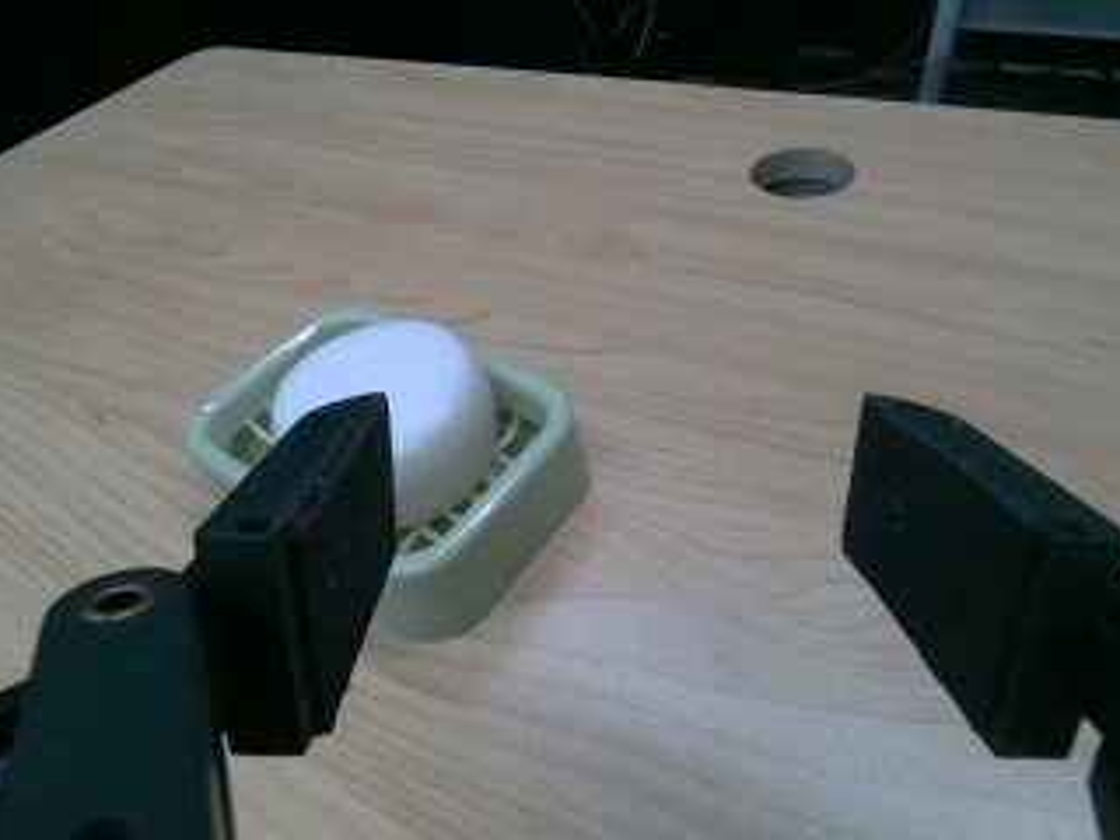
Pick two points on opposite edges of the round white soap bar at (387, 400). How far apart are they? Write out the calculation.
Actual span ~ 6.7 cm
Edges: (315, 348), (485, 471)
Span in pixels = sqrt((485 - 315)**2 + (471 - 348)**2) = 210 px
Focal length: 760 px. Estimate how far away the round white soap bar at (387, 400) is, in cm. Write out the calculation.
Depth = focal length * actual span / span in pixels = 760 * 6.7 / 210 = 24.2 cm
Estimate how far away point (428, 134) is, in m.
0.47
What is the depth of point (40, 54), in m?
0.77
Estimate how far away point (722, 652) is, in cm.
20.8
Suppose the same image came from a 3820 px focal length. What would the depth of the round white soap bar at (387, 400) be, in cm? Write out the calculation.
Depth = focal length * actual span / span in pixels = 3820 * 6.7 / 210 = 121.9 cm
